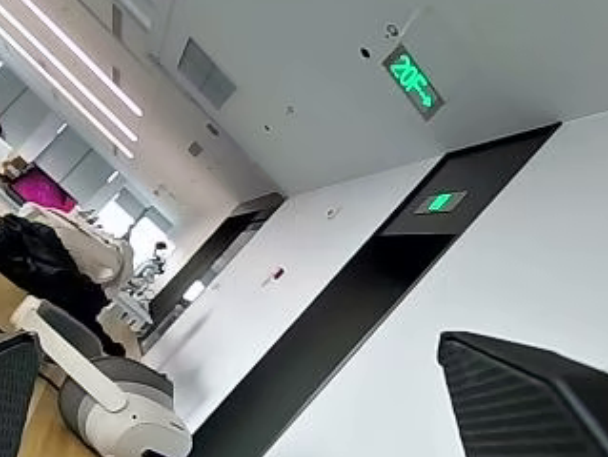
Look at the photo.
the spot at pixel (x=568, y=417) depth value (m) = 0.068
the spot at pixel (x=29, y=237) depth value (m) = 1.224
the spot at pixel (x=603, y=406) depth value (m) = 0.069
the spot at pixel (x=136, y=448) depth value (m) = 0.575
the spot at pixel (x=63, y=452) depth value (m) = 0.525
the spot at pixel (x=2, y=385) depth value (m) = 0.083
